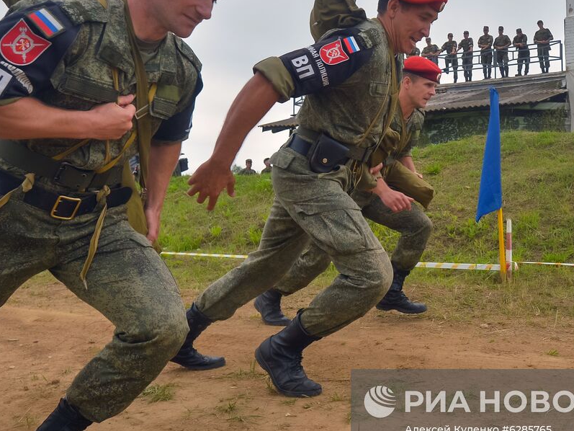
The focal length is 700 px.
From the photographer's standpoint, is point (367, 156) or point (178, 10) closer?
point (178, 10)

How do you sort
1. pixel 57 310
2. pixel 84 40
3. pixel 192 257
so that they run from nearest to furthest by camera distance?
pixel 84 40 → pixel 57 310 → pixel 192 257

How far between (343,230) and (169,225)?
9.76 metres

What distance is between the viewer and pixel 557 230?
878 centimetres

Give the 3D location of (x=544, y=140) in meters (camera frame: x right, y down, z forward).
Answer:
(4.59, -1.34, 12.02)

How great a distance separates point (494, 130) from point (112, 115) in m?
5.58

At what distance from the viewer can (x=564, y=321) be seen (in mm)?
5786

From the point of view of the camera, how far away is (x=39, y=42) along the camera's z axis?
260 centimetres

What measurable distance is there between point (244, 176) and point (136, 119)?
12.7 m

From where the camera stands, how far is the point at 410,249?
6.01 meters

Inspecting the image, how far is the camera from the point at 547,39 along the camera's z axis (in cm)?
2153

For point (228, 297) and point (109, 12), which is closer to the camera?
point (109, 12)

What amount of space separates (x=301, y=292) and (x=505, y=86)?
16068 mm

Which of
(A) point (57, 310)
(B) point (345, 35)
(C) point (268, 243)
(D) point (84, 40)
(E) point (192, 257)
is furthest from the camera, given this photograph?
(E) point (192, 257)

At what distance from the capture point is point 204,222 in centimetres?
1296

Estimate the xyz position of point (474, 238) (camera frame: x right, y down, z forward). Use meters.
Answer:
(2.54, 0.32, 9.22)

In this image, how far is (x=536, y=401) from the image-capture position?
3.51m

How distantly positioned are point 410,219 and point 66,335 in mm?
3067

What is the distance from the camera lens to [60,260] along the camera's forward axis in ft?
9.67

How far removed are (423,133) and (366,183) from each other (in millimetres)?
15411

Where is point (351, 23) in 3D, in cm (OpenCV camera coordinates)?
(36, -107, 383)

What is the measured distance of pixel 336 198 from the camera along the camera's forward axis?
387 cm

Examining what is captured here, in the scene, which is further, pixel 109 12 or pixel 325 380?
pixel 325 380
